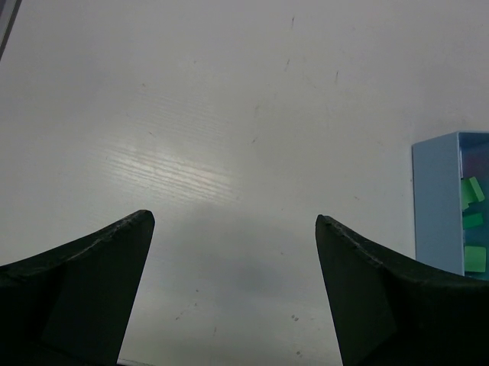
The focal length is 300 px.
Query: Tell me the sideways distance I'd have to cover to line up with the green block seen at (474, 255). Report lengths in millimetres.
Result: 272mm to the right.
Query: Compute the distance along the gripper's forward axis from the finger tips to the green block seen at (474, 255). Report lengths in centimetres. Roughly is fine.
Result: 8cm.
